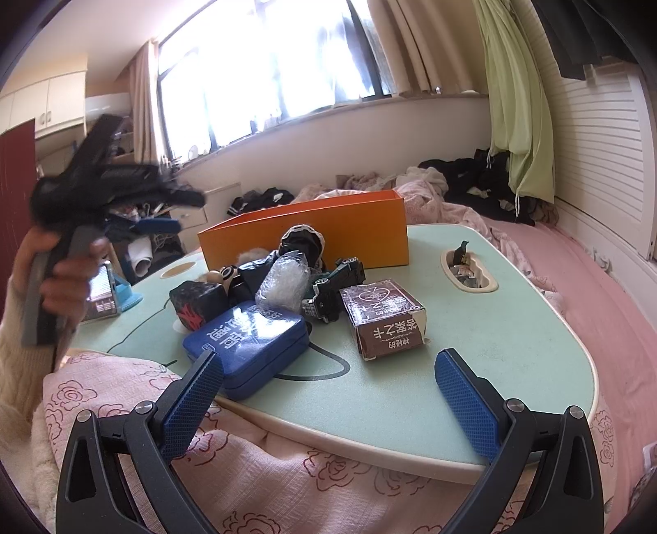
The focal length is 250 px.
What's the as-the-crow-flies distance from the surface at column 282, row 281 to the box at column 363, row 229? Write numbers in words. Ten centimetres
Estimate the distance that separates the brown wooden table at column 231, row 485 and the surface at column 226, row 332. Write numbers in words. No brown wooden table visible
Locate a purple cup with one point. Purple cup not visible
